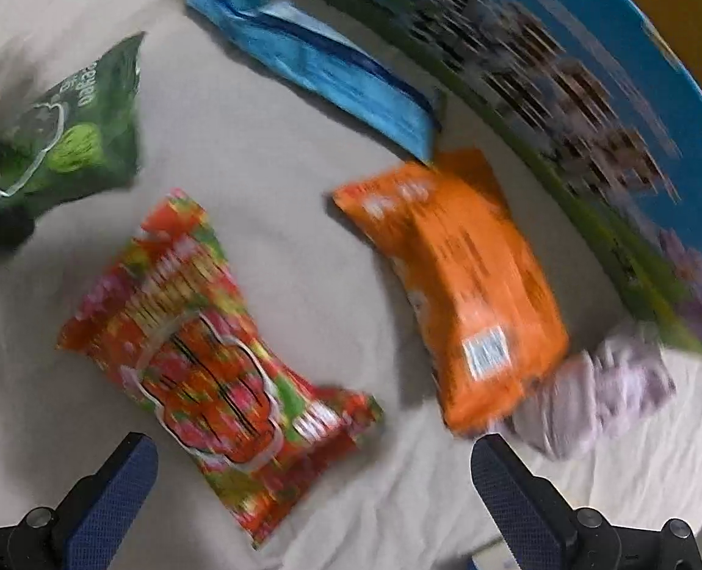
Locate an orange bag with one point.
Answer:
(464,285)

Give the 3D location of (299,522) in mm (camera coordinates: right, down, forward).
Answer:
(-21, 104, 139)

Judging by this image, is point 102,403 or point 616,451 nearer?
point 102,403

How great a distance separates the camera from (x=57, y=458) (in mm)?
118

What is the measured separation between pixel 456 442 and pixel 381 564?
7.2 cm

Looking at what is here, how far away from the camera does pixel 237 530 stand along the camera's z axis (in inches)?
5.24

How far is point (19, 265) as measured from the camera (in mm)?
123

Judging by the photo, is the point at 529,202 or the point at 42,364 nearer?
the point at 42,364

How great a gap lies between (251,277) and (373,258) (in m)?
0.05

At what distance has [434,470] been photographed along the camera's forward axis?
0.15 m

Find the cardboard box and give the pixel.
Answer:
[592,96]

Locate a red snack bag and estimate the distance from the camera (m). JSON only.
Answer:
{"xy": [207, 346], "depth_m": 0.131}

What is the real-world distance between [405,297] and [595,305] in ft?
0.42

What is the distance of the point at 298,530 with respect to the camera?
13.9 centimetres

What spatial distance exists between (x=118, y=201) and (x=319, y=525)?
17.1 centimetres

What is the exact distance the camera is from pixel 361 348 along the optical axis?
154 millimetres

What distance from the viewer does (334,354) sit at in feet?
0.49

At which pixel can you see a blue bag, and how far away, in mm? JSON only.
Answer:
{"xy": [317, 66], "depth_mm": 156}

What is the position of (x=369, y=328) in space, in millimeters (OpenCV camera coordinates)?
(8, 18, 156)

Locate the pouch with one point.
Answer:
(73,127)

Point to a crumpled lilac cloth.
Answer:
[598, 396]

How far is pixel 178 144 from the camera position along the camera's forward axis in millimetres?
145

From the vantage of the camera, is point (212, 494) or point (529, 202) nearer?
point (212, 494)
